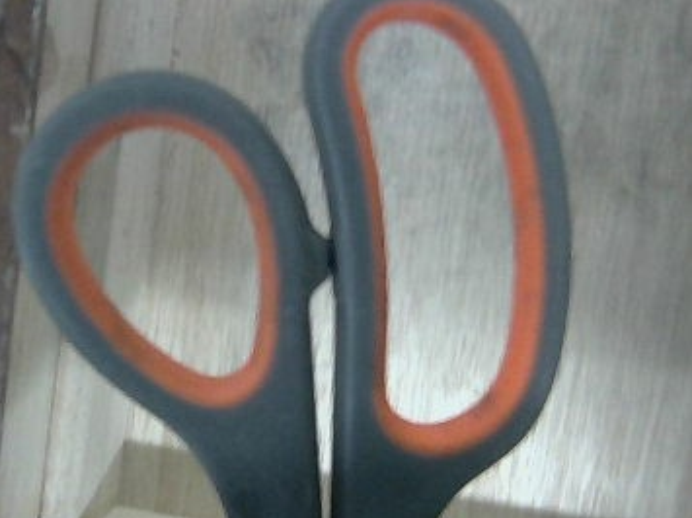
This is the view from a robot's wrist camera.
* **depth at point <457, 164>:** 0.248 meters
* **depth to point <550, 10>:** 0.247 meters
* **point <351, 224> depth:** 0.128 meters
